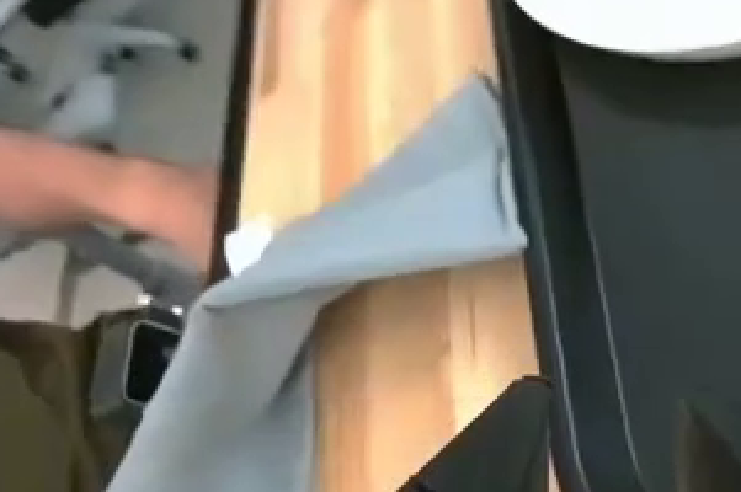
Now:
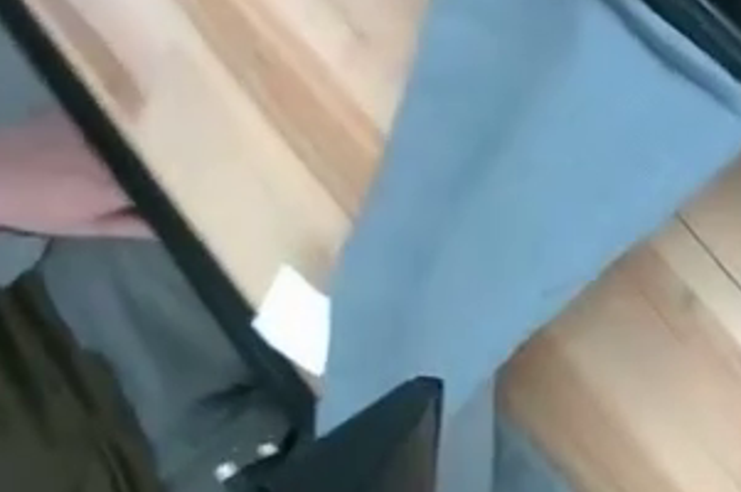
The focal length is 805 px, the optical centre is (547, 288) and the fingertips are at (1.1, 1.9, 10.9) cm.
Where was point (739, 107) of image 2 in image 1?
[508, 233]
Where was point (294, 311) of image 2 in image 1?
[253, 237]
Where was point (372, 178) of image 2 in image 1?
[343, 187]
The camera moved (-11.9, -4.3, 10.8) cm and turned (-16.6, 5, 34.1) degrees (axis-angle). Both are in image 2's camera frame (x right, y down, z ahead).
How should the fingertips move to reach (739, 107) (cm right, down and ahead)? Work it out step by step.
Same point in image 1: (508, 233)
Lens distortion: small
Corrected for the turn = (508, 233) rotated by (16.6, -5, -34.1) degrees = (340, 56)
Disparity in x = 340 - 739 = -399 px
Pixels from centre = 340 - 547 = -207 px
Depth = (focal length * move right - pixels from centre * move ahead) / disparity = (805 * (-11.9) - (-207) * 10.8) / (-399) = (-9579.5 - (-2235.6)) / (-399) = -7343.9 / (-399) = 18.4 cm
Right of the camera = (x - centre x) * depth / focal length = (739 - 547) * 18.4 / 805 = 4.4 cm
Down from the camera = (y - centre y) * depth / focal length = (107 - 288) * 18.4 / 805 = -4.1 cm
From the fingertips = (right, down, depth) - fingertips = (4.4, -4.1, 18.4) - (1.1, 1.9, 10.9) = (3.3, -6.0, 7.5) cm
Between the fingers? no
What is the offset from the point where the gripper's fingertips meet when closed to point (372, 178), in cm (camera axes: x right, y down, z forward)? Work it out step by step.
Same point in image 1: (343, 187)
Lens distortion: small
Corrected for the turn = (343, 187) rotated by (16.6, -5, -34.1) degrees = (161, 113)
Disparity in x = 161 - 372 = -211 px
Pixels from centre = 161 - 547 = -386 px
Depth = (focal length * move right - pixels from centre * move ahead) / disparity = (805 * (-11.9) - (-386) * 10.8) / (-211) = (-9579.5 - (-4168.8)) / (-211) = -5410.7 / (-211) = 25.6 cm
Right of the camera = (x - centre x) * depth / focal length = (372 - 547) * 25.6 / 805 = -5.6 cm
Down from the camera = (y - centre y) * depth / focal length = (178 - 288) * 25.6 / 805 = -3.5 cm
From the fingertips = (right, down, depth) - fingertips = (-5.6, -3.5, 25.6) - (1.1, 1.9, 10.9) = (-6.7, -5.4, 14.7) cm
Between the fingers? no
